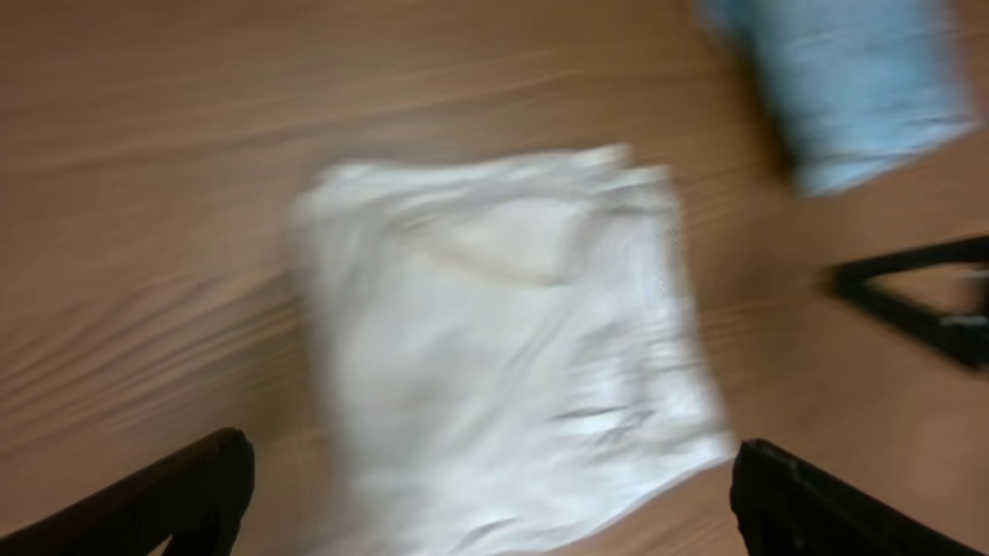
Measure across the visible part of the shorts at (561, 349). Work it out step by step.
Actual size ~ 31.6 cm
Edges: (314, 365), (697, 341)
Size in pixels = sqrt((697 - 314)**2 + (365 - 341)**2) = 384 px
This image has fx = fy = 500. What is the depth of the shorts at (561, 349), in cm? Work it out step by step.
Distance = focal length * actual size / size in pixels = 500 * 31.6 / 384 = 41.1 cm
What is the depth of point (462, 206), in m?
0.389
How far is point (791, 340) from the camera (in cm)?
46.9
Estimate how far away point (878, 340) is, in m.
0.500
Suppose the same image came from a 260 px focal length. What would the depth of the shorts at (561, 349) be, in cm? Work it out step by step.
Distance = focal length * actual size / size in pixels = 260 * 31.6 / 384 = 21.4 cm
